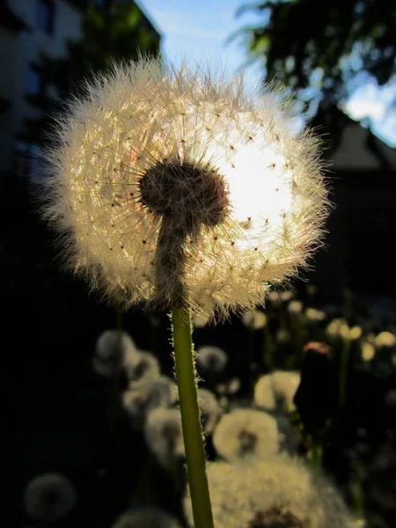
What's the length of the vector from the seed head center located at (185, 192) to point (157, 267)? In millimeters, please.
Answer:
13 millimetres
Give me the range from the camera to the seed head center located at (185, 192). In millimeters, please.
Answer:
115 millimetres
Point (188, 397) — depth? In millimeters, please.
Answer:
110 millimetres
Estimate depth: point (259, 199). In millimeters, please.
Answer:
124 millimetres
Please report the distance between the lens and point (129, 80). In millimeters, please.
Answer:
132 millimetres
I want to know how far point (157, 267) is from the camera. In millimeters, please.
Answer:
119 millimetres
